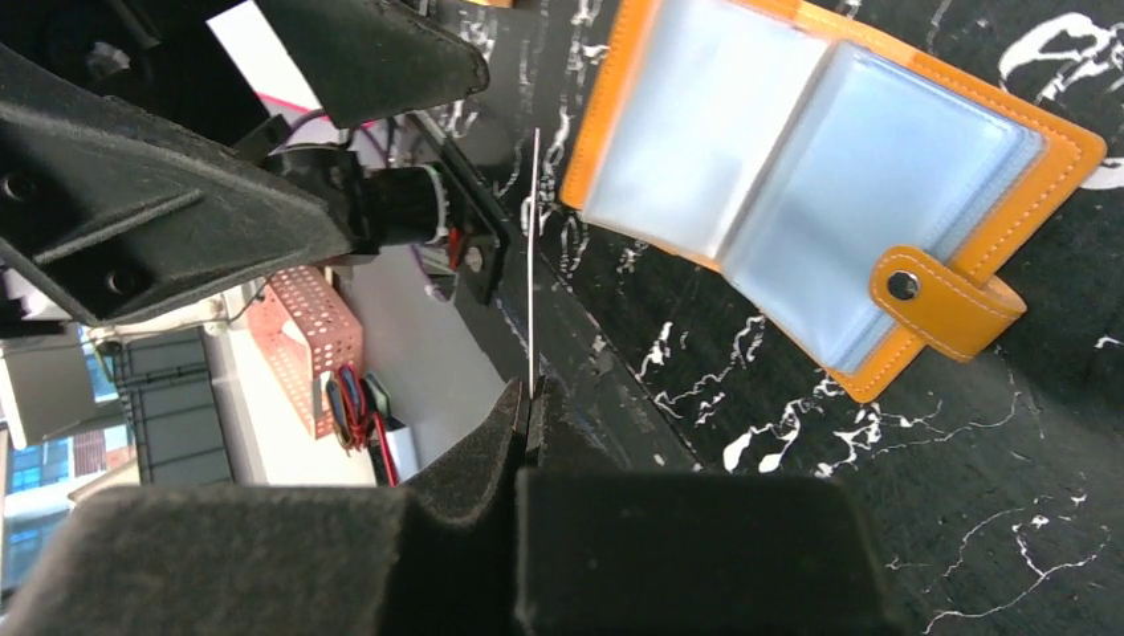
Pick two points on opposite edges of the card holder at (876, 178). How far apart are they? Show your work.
True span: about 14.8 cm
Opposite edges: (596, 85), (993, 275)
Apparent span = sqrt((993 - 596)^2 + (275 - 85)^2) = 440 px
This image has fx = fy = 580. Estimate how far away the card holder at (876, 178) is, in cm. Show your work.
Distance = focal length * true span / apparent span = 580 * 14.8 / 440 = 19.5 cm
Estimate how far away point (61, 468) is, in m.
2.382
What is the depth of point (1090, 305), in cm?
15.3
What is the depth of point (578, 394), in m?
0.372
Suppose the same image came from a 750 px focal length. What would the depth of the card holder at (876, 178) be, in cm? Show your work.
Distance = focal length * true span / apparent span = 750 * 14.8 / 440 = 25.2 cm
